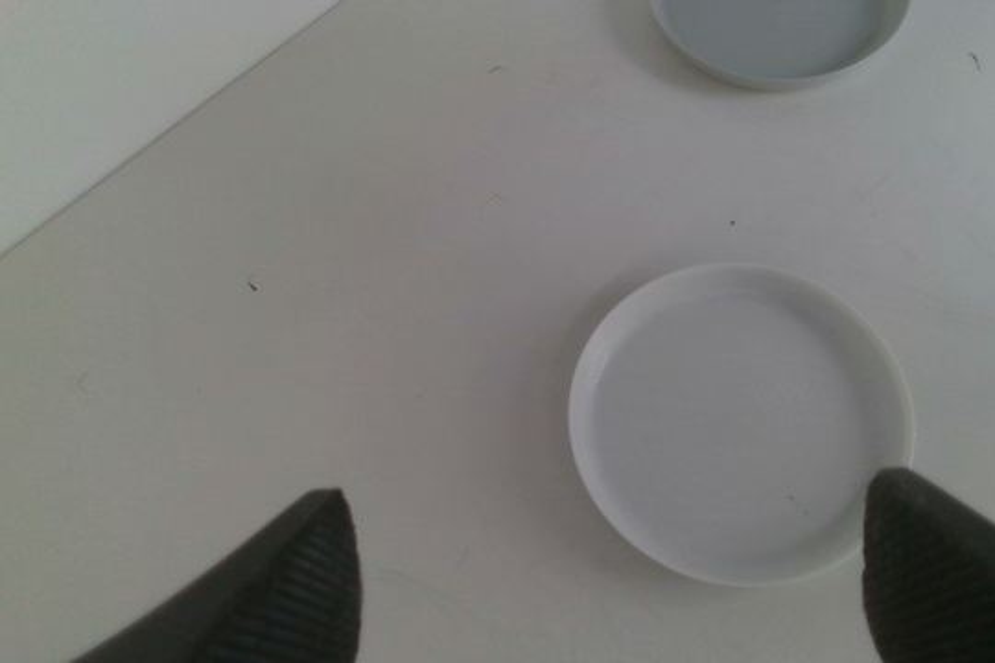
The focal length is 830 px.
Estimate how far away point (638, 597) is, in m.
0.439
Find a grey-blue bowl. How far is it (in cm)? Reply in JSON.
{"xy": [778, 28], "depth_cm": 60.9}
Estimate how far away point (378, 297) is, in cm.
53.2
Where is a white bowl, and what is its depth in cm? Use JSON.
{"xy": [741, 422], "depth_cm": 46.4}
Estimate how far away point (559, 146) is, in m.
0.577
